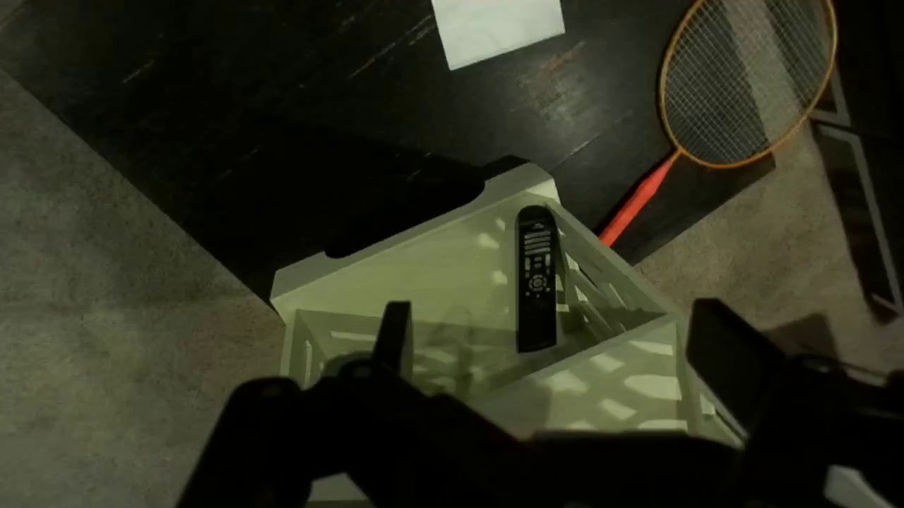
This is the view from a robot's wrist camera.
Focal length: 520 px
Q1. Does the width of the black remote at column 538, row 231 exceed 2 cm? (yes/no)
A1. Yes

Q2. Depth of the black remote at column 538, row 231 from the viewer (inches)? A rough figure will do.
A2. 27 in

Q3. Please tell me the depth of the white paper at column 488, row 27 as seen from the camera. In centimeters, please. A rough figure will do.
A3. 69 cm

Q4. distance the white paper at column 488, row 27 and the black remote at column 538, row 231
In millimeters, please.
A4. 280 mm

